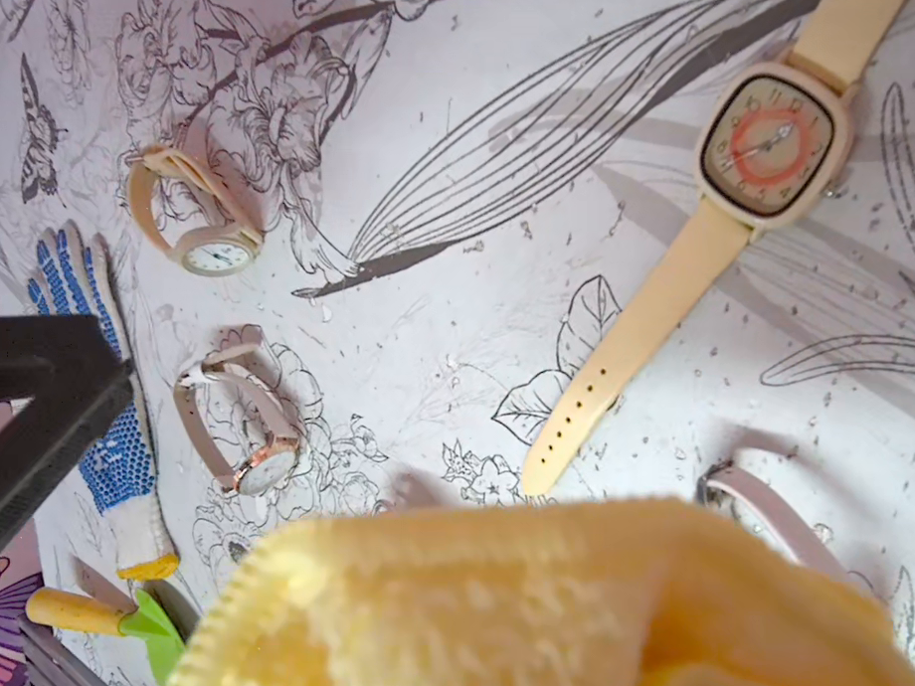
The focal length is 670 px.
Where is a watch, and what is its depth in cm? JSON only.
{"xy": [773, 151], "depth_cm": 16.5}
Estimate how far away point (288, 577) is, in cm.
6.2
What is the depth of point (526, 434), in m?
0.239
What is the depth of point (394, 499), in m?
0.289
